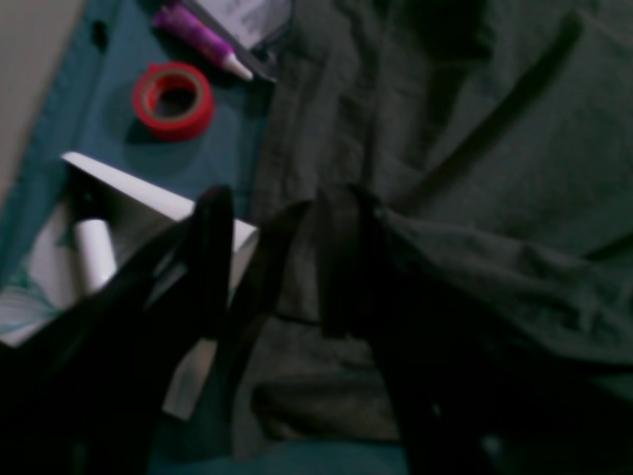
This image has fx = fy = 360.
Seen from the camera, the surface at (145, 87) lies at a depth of 21.0 centimetres.
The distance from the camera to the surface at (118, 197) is 20.4 centimetres.
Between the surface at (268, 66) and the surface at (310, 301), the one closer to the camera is the surface at (310, 301).
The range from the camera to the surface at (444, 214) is 21.7 centimetres.
